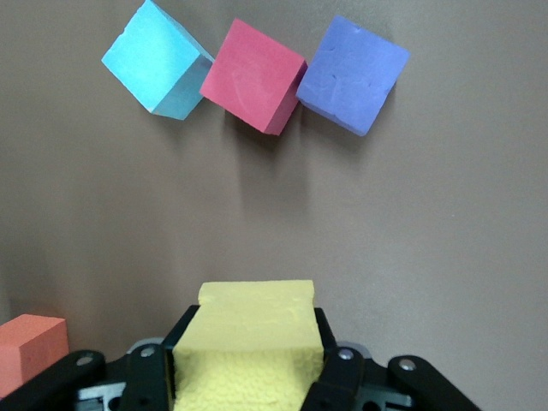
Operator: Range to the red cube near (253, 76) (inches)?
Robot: 9.4 inches
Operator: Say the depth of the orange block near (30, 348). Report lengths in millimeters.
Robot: 343 millimeters
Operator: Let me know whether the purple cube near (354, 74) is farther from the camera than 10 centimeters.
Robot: yes
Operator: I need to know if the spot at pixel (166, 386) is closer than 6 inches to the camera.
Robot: yes
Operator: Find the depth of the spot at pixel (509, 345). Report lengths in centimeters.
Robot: 29.7 centimeters
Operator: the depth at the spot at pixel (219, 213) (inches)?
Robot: 12.9 inches
